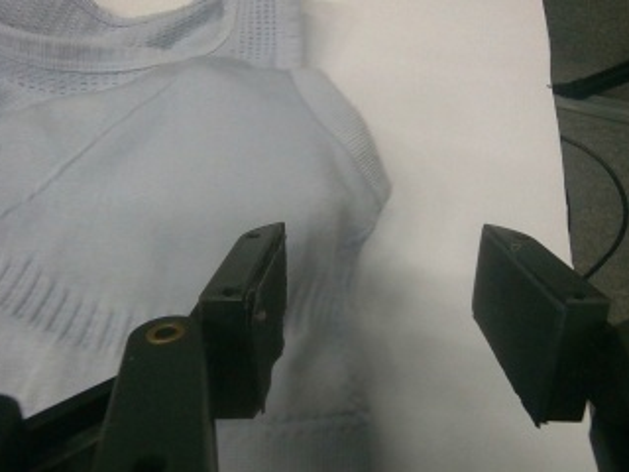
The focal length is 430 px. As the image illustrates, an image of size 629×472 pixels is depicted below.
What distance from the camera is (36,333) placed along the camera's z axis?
0.537 feet

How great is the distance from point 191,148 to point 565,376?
16.8cm

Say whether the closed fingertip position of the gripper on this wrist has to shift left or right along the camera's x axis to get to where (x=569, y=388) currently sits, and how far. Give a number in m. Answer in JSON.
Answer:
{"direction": "right", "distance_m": 0.029}

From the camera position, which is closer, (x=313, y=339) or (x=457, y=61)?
(x=313, y=339)

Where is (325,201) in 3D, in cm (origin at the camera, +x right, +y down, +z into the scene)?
(0.5, -1.4, 17.8)

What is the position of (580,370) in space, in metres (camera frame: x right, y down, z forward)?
(0.046, 0.023, 0.070)

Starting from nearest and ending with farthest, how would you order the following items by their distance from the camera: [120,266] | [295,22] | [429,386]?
[429,386] → [120,266] → [295,22]

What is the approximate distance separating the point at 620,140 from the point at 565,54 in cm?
37.1

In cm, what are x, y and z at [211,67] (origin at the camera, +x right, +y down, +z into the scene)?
(-5.1, -8.3, 21.4)

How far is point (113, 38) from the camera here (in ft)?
0.757

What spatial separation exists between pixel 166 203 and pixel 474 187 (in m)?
0.139

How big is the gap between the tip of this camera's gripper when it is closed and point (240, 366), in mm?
48

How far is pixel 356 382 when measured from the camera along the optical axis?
15.1 centimetres

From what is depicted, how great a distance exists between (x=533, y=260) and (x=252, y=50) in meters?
0.198

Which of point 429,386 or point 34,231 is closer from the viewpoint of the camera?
point 429,386

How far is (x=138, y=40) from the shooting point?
0.764 ft

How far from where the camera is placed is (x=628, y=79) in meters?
1.066

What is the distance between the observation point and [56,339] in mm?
163

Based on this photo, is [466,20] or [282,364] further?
[466,20]

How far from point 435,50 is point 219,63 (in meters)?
0.128

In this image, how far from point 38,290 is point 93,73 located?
116 millimetres

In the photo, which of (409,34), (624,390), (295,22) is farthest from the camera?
(409,34)

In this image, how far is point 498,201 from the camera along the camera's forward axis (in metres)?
0.194

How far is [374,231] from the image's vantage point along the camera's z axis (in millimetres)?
184

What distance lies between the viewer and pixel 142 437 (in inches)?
2.03

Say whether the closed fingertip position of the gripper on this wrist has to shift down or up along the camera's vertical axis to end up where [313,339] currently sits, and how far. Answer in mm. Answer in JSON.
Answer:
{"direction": "down", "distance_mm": 32}

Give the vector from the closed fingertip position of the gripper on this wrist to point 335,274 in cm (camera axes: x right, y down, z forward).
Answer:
(-0.7, 0.9, 6.0)
